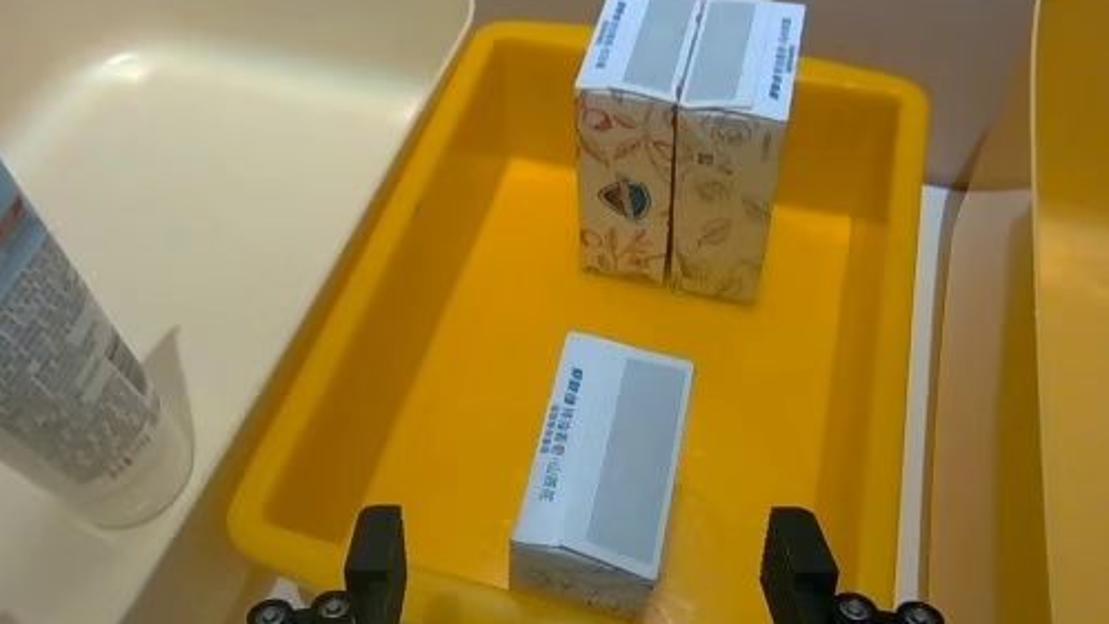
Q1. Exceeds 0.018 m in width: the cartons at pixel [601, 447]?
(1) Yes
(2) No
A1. 1

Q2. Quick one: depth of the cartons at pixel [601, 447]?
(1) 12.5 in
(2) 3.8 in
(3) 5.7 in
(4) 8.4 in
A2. 4

